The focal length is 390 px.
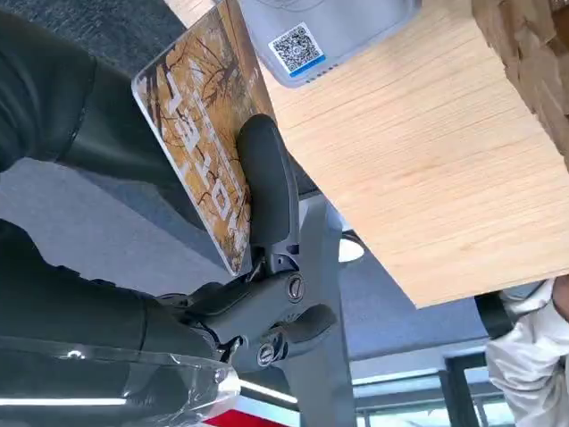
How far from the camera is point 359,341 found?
305.6 centimetres

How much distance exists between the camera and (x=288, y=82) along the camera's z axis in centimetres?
22.6

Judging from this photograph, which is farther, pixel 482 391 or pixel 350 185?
pixel 482 391

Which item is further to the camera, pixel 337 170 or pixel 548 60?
pixel 337 170

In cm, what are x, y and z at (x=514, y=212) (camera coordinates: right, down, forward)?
(22.8, -0.1, 39.1)

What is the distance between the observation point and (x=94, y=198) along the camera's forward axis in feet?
5.143

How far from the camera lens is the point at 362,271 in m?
2.104

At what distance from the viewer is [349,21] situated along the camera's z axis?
0.198m

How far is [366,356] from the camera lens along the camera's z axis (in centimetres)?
338.3

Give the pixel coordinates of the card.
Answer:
[202,124]

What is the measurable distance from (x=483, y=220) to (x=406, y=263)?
104 mm

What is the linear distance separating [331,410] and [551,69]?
1.155 meters

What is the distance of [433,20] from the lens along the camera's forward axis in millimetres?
230

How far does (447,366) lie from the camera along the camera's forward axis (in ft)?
11.025

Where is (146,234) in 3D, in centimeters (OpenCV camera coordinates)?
(-65.2, 9.9, 179.8)

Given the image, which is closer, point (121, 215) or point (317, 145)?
point (317, 145)

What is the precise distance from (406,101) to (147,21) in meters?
0.924

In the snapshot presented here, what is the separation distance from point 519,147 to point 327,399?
3.309 ft

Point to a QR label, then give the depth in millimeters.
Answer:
[298, 48], 210 millimeters
